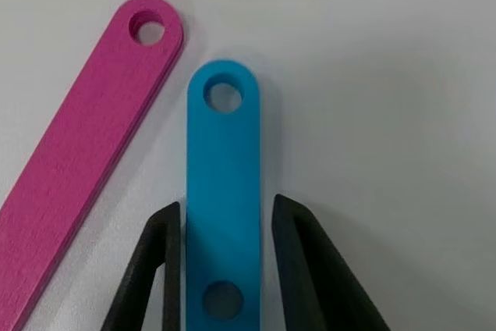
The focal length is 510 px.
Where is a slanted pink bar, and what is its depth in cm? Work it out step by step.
Position in the image: (36, 225)
Opposite edges: (1, 209), (67, 247)
Size in pixels = √((67 - 1)² + (247 - 209)²) = 76 px
True size ≈ 1.9 cm
Distance from the camera = focal length × true size / size in pixels = 510 × 1.9 / 76 = 12.8 cm
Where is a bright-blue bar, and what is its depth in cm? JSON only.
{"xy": [222, 155], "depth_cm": 12.3}
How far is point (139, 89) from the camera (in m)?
0.125
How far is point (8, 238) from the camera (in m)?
0.124
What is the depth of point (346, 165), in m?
0.130
